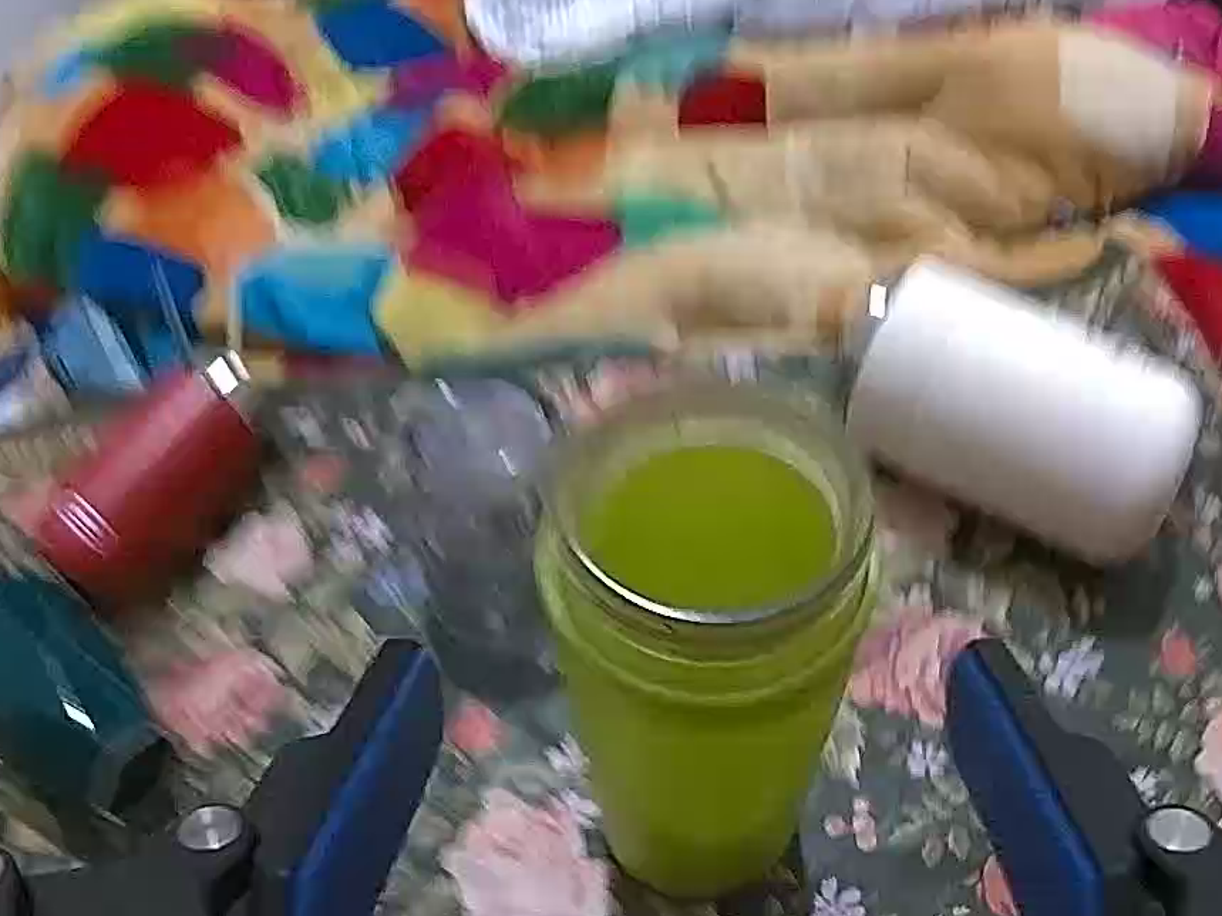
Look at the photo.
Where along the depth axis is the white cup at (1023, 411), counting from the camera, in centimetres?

Somewhere near 30.4 centimetres.

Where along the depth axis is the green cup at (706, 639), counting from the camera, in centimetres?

Somewhere near 12.6 centimetres.

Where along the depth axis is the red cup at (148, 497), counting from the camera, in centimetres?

Somewhere near 30.5 centimetres.

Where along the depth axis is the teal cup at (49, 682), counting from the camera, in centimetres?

Somewhere near 22.9 centimetres.

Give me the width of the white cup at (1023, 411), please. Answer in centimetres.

Around 8.4 centimetres, I'd say.

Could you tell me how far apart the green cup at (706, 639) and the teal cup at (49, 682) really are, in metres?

About 0.251 metres apart.

